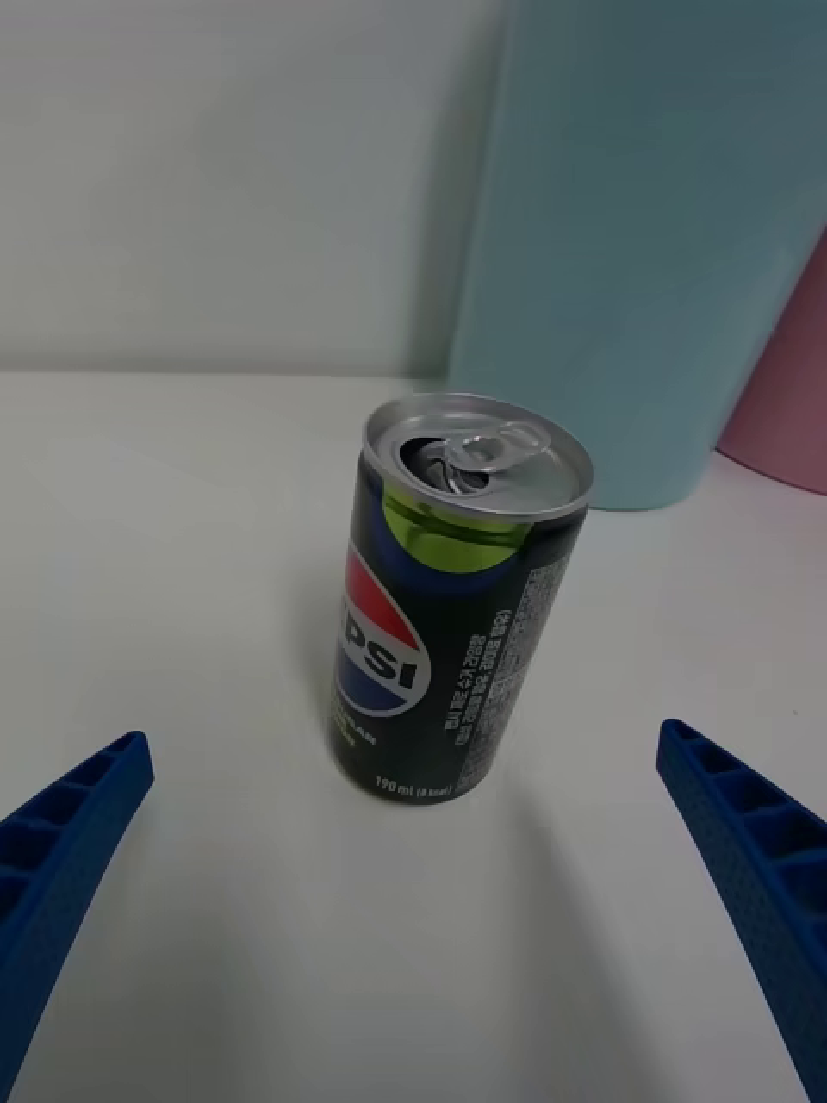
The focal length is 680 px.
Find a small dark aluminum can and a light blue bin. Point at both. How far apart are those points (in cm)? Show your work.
Small dark aluminum can: at (460, 602), depth ~ 14.4 cm
Light blue bin: at (655, 226), depth ~ 26.1 cm
Gap in the image plane ~ 16.1 cm
Depth gap = 26.1 - 14.4 = 11.7 cm
Straight-line distance = sqrt(gap in the image plane**2 + depth gap**2) = sqrt(16.1**2 + 11.7**2) = 19.9 cm
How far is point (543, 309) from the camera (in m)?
0.296
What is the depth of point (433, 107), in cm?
34.3
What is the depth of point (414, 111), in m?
0.341
